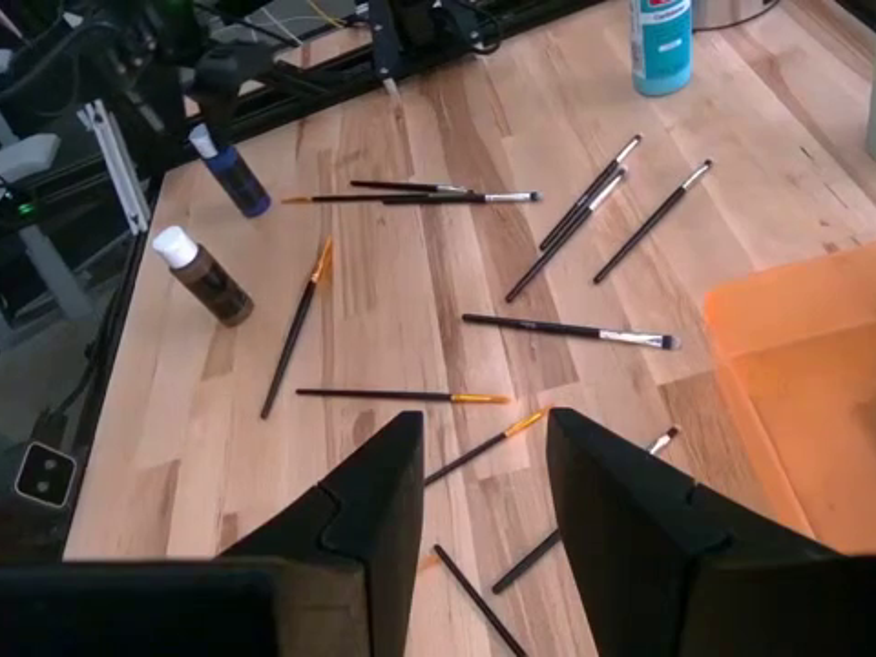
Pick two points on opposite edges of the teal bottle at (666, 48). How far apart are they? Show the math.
Actual size ≈ 4.8 cm
Edge pixels: (632, 48), (690, 48)
Apparent size = 690 - 632 = 58 px
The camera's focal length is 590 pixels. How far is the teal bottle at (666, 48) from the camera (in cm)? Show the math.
Distance = focal length * actual size / apparent size = 590 * 4.8 / 58 = 48.8 cm
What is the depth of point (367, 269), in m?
0.514
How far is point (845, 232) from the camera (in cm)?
38.8
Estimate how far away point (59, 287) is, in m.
1.206
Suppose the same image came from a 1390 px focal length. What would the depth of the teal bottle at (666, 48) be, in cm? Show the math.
Distance = focal length * actual size / apparent size = 1390 * 4.8 / 58 = 115.0 cm
